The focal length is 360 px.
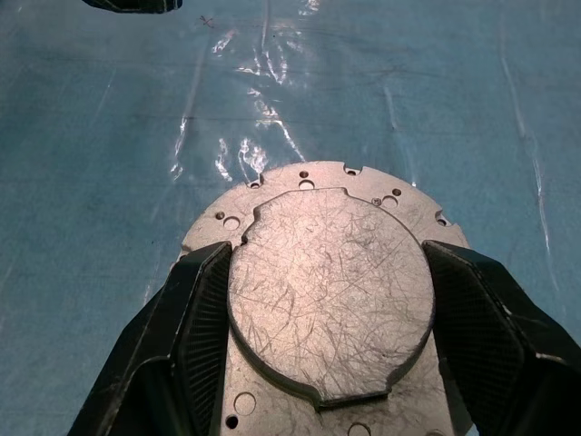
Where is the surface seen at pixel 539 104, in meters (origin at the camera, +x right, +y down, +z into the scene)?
(0.138, -0.064, 0.198)

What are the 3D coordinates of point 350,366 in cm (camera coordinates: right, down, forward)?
(1.3, 3.2, 7.8)

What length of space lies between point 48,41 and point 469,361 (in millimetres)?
264

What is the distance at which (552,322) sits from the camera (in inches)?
2.50

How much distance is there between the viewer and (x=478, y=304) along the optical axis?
7.4 cm

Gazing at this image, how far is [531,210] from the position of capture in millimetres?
166

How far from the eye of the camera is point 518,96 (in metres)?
0.200

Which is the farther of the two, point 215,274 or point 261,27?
point 261,27

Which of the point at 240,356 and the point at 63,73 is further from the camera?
the point at 63,73

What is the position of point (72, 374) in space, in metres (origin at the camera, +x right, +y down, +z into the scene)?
(-0.079, 0.056, 0.128)

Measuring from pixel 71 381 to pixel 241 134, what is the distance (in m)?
0.126

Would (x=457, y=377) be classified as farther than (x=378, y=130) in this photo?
No

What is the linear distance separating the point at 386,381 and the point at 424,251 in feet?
0.129

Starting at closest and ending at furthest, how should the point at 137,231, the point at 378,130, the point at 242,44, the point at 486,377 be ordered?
the point at 486,377
the point at 137,231
the point at 378,130
the point at 242,44

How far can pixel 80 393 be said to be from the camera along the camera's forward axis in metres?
0.125

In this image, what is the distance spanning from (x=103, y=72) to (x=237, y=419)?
19.8cm

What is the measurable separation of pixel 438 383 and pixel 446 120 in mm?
151

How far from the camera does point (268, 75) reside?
201 mm

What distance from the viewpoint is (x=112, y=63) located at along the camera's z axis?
20.2 cm

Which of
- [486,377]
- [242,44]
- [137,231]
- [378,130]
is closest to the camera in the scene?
[486,377]

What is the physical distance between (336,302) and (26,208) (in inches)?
5.88

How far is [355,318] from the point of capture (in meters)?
0.085

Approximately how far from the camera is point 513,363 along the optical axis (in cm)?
6.2
